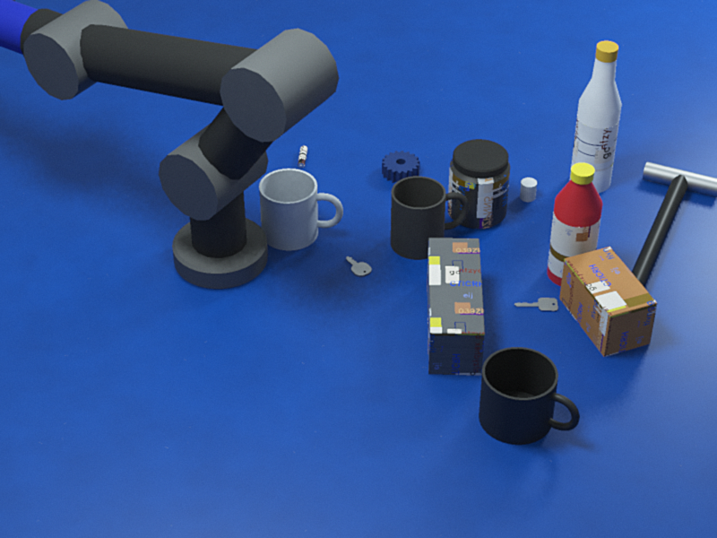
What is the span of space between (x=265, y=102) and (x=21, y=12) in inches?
18.44

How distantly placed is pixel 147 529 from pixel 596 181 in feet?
2.823

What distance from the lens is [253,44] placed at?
2.432 metres

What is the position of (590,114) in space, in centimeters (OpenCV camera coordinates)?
(32.6, -21.8, 203.1)

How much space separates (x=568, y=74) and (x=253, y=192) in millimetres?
592

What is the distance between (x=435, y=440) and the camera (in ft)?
5.698

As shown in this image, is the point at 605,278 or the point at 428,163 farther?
the point at 428,163

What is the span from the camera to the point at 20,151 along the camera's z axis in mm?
2195

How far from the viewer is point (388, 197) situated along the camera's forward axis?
2106 mm

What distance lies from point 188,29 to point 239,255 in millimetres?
664

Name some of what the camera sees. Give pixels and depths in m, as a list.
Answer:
- bottle (599, 117): 2.029 m

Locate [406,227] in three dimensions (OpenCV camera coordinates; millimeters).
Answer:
(65, -57, 1965)

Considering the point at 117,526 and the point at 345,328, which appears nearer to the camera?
the point at 117,526

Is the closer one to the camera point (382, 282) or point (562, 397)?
point (562, 397)

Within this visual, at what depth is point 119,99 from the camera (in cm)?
230.2

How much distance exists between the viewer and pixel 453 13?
2.511m

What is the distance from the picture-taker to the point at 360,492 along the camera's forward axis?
1.674m

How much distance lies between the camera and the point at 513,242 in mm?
2027
